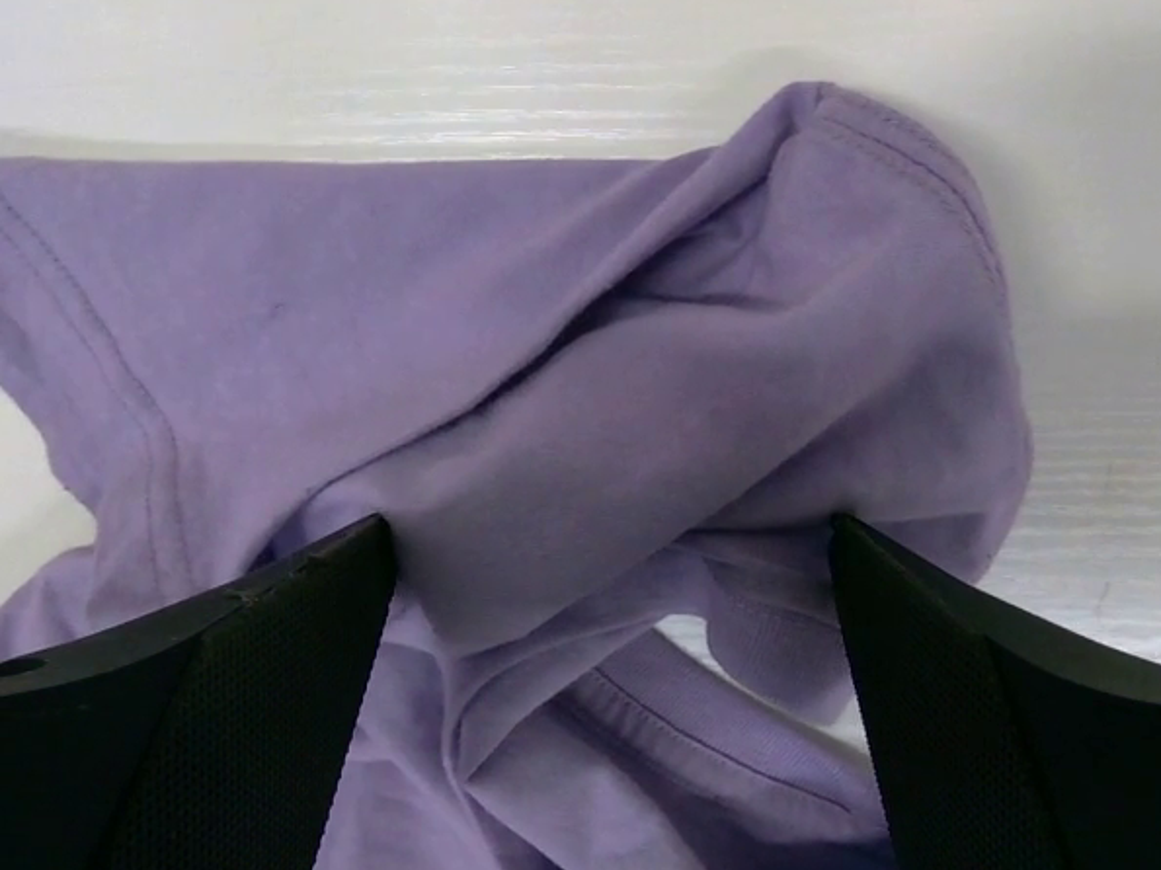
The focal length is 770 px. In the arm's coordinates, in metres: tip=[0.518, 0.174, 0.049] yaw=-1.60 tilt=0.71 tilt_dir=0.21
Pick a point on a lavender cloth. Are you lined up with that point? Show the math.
Lavender cloth: pixel (609, 383)
Going straight down, the gripper lands at: (611, 533)
Error right in the image ≈ 0.000 m
Error up in the image ≈ 0.029 m
Image right, in the arm's axes = (cos(yaw), sin(yaw)) = (cos(-1.60), sin(-1.60)) = (-0.029, -1.000)
Image up, in the arm's axes = (-sin(yaw), cos(yaw)) = (1.000, -0.029)
Move = error right × image right + error up × image up = 0.000 × (-0.029, -1.000) + 0.029 × (1.000, -0.029) = (0.029, -0.001) m
New position = tip + move = (0.518, 0.174) + (0.029, -0.001) = (0.547, 0.173) m
Distance to move = √(0.029² + (-0.001)²) = 0.029 m
Lined up (within 0.02 m)? 0.029 ≥ 0.02, so no
